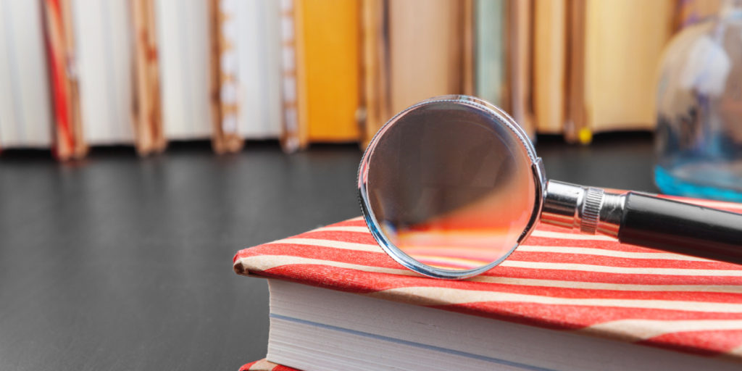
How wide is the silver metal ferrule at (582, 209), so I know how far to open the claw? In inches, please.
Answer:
0.4 in, roughly.
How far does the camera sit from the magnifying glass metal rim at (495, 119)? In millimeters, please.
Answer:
Looks like 226 mm.
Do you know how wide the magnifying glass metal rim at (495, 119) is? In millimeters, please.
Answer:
roughly 50 mm
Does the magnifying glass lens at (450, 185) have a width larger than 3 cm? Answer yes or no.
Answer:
yes
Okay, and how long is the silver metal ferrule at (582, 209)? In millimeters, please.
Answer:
I'd say 21 mm.
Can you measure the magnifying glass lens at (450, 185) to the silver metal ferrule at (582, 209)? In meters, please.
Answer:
It's about 0.037 m.
